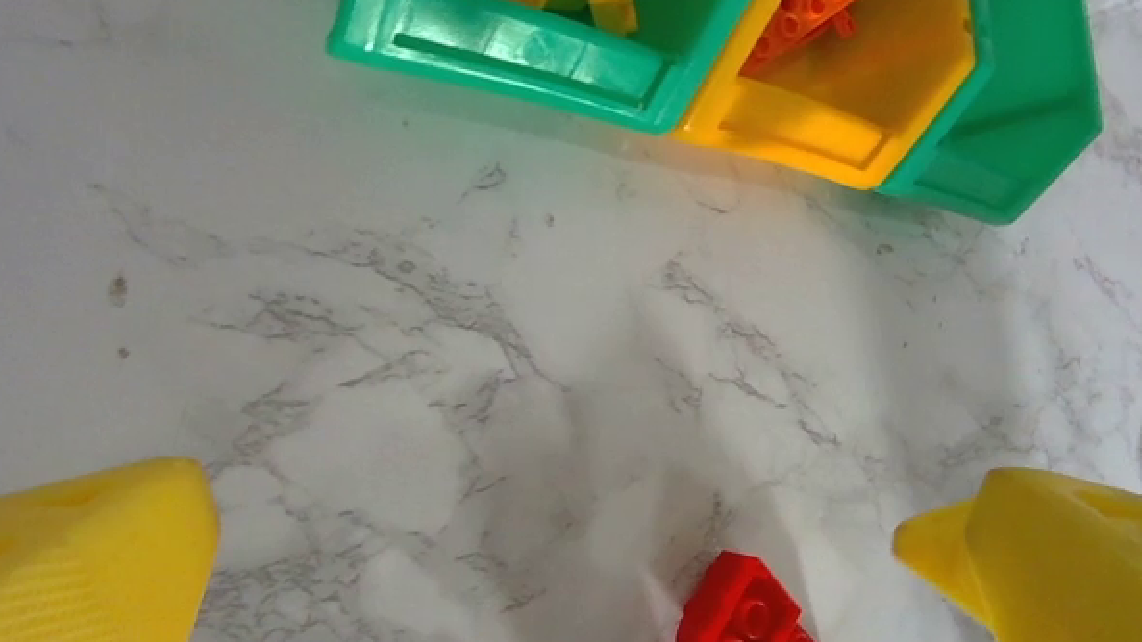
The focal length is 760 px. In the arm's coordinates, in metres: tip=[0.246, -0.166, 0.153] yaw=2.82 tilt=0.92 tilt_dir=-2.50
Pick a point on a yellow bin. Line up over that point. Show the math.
Yellow bin: at (837, 112)
Spot straight below the gripper: (286, 450)
Offset right in the image ≈ 0.188 m
Offset up in the image ≈ 0.130 m
Image right, in the arm's axes = (cos(yaw), sin(yaw)) = (cos(2.82), sin(2.82)) = (-0.949, 0.316)
Image up, in the arm's axes = (-sin(yaw), cos(yaw)) = (-0.316, -0.949)
Move = offset right × image right + offset up × image up = 0.188 × (-0.949, 0.316) + 0.130 × (-0.316, -0.949) = (-0.219, -0.064) m
Target = tip + move = (0.246, -0.166) + (-0.219, -0.064) = (0.027, -0.230) m
Length of the move = √((-0.219)² + (-0.064)²) = 0.228 m
Lined up before moving (within 0.02 m)? 0.228 ≥ 0.02, so no
